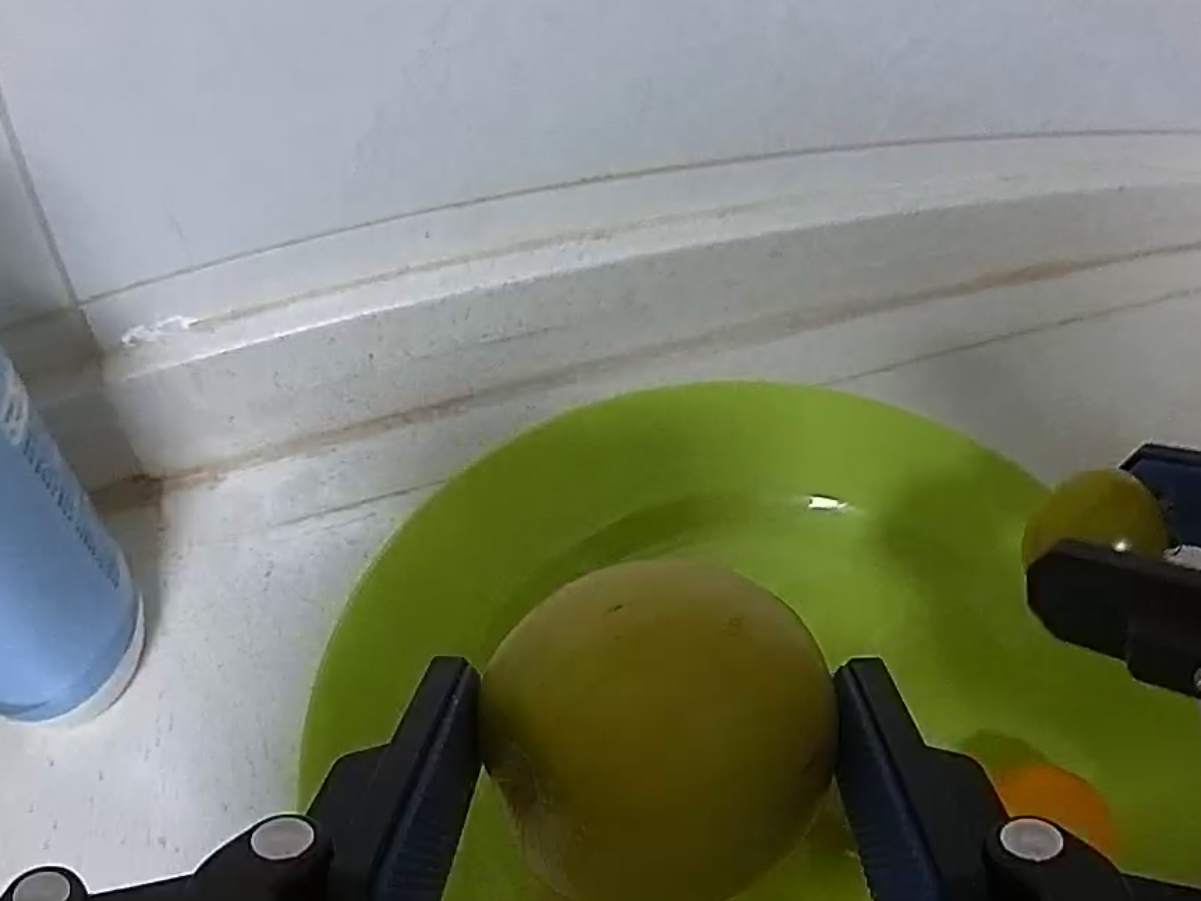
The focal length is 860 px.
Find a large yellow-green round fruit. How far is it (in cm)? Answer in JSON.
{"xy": [661, 709], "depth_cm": 9.6}
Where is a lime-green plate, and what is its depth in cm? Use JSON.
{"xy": [870, 514], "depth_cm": 23.5}
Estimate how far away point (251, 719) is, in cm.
19.2
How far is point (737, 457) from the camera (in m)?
0.239
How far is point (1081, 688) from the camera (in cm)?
20.0
